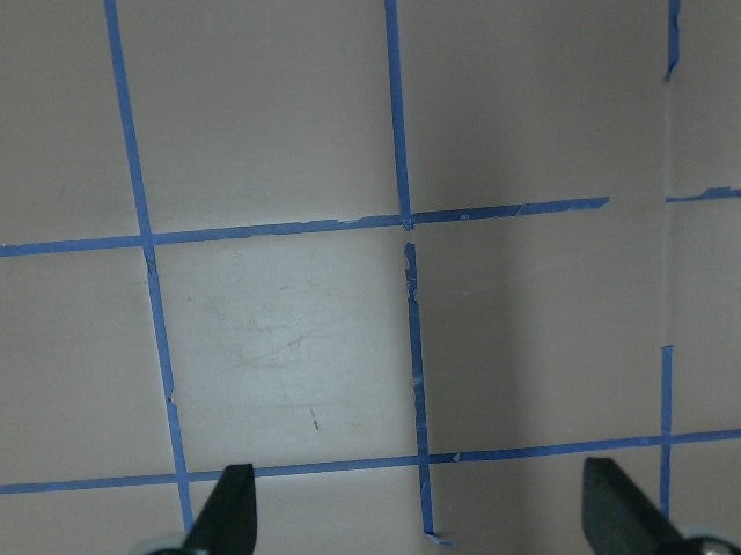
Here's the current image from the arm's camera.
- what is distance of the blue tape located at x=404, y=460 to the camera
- 53.5 centimeters.
